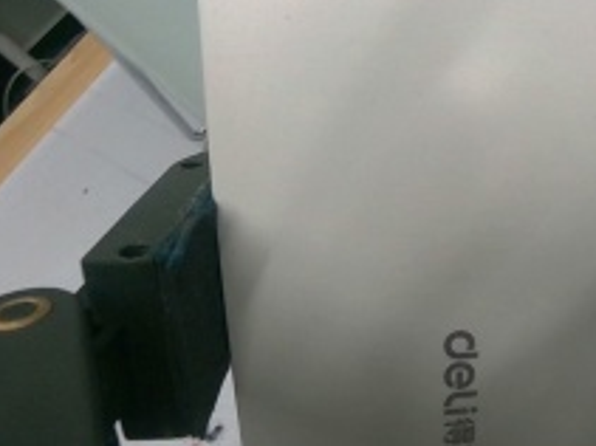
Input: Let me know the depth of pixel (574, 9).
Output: 77 millimetres
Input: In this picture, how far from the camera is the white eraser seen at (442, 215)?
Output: 83 millimetres
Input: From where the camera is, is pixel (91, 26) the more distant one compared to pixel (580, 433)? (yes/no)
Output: Yes
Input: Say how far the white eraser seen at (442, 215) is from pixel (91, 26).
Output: 128 millimetres
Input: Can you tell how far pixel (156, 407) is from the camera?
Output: 79 millimetres
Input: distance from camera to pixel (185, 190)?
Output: 93 millimetres
